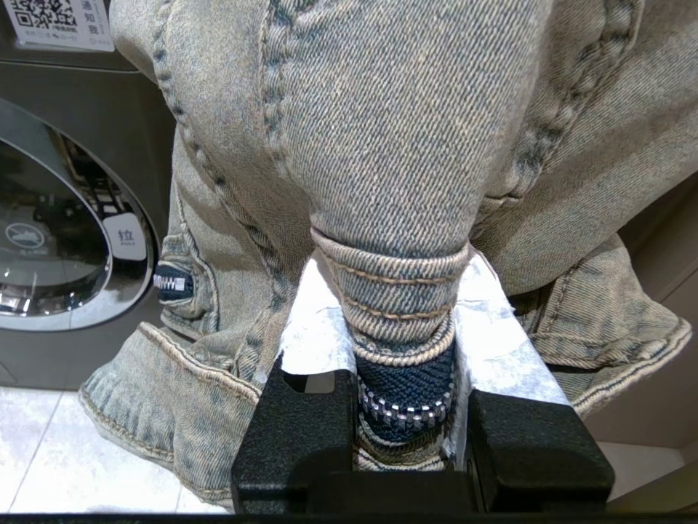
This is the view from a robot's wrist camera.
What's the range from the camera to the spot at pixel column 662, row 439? 47 inches
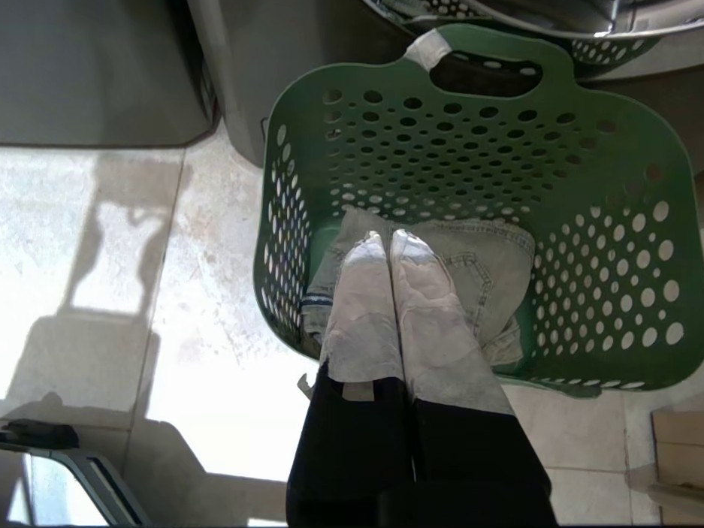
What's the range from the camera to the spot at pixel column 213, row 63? 21 inches
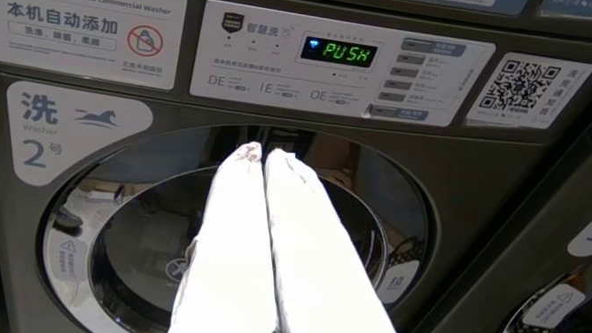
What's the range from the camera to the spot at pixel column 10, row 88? 22 inches
